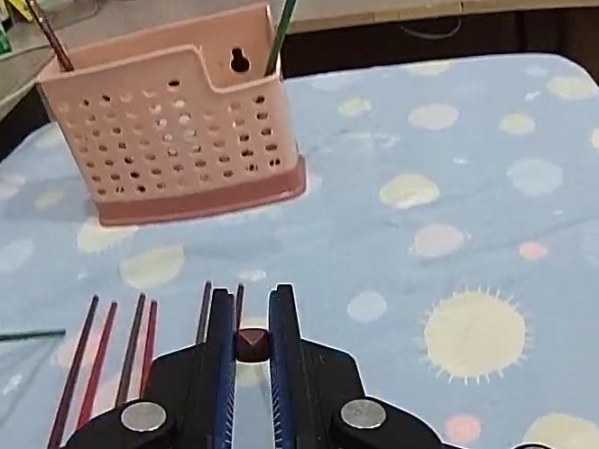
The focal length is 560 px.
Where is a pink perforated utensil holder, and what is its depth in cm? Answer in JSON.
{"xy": [172, 123], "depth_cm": 42.0}
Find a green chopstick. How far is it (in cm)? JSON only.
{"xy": [288, 4], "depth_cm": 41.1}
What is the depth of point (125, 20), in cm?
88.9
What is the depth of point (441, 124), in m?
0.489
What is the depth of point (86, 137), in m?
0.438
